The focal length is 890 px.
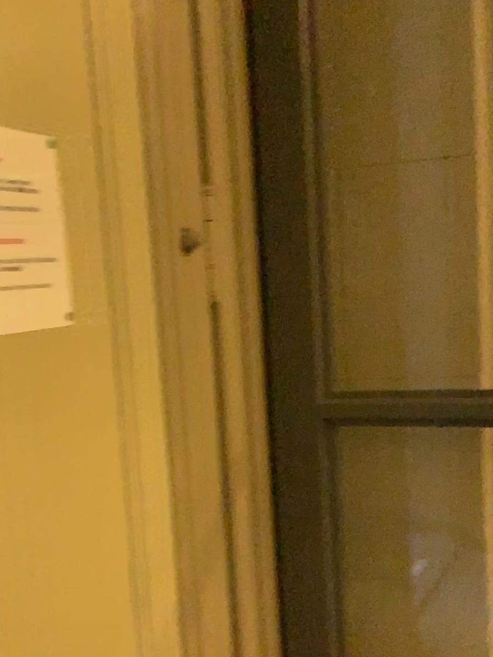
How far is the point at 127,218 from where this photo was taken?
1.66 metres

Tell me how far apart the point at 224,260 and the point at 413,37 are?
675 mm

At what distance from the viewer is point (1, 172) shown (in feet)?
4.41

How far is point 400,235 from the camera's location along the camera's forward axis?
2.14m

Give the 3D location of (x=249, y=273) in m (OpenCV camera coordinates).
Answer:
(0.01, -0.12, 2.03)

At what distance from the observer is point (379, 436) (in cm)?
218

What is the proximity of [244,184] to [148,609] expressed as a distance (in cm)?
95

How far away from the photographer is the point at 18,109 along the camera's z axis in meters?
1.40

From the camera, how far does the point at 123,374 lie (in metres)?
1.63

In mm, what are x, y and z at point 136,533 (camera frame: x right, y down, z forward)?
(-209, 387, 1655)

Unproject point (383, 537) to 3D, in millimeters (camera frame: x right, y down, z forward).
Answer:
(343, 522, 2198)

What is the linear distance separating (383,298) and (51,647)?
116 cm

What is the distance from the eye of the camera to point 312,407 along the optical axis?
210cm

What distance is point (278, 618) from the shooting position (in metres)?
2.10

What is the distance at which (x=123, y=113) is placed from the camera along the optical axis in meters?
1.65

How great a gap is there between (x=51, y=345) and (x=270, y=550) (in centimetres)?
89

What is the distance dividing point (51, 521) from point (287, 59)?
3.75 ft
